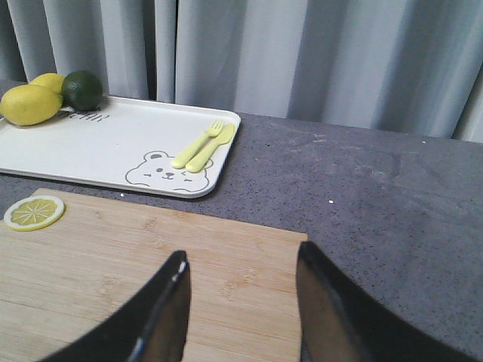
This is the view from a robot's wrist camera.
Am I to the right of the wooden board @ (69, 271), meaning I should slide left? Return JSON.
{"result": true}
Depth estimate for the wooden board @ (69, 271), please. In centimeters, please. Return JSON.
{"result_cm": 34.8}
